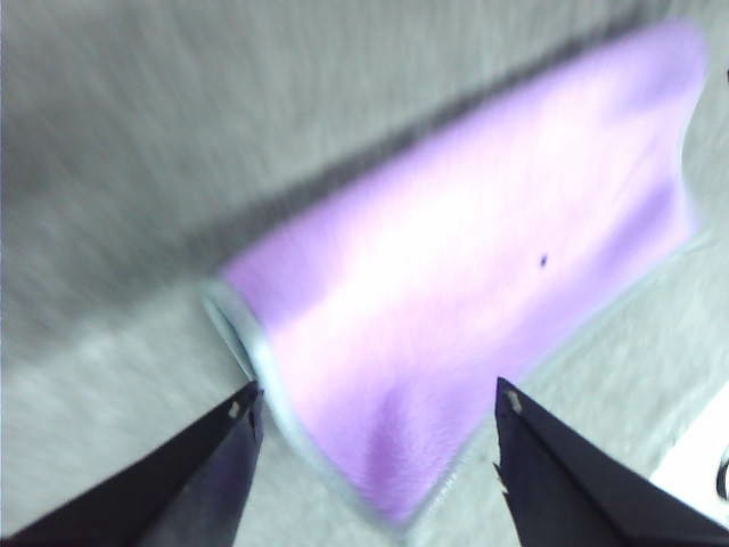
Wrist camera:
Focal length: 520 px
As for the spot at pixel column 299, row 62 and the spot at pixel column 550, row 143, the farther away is the spot at pixel column 550, row 143.
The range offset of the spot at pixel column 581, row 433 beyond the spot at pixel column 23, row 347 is 17.9 cm.
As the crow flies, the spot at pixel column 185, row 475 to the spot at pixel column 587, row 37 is 23.8 cm.
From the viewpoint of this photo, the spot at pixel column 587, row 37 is 23.2 cm away.
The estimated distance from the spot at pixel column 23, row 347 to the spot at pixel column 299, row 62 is 10.9 cm.
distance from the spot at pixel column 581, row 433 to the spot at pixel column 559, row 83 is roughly 20.3 cm
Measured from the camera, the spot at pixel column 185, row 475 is 8.2 cm away.
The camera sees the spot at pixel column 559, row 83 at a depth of 21.8 cm.
